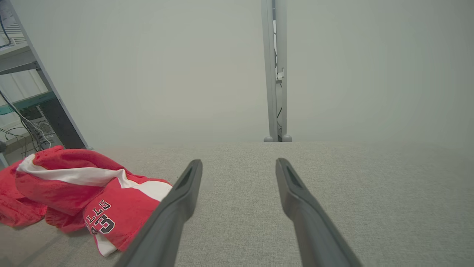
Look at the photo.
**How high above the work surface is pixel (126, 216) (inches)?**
1.5

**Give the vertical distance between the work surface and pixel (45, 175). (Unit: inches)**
3.9

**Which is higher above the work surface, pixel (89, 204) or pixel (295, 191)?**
pixel (295, 191)

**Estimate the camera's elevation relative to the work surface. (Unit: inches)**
8.0

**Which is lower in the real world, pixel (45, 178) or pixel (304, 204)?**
pixel (45, 178)

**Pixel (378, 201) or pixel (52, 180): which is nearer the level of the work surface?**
pixel (378, 201)

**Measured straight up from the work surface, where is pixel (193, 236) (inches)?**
0.0

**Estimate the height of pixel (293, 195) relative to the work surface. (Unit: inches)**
5.8

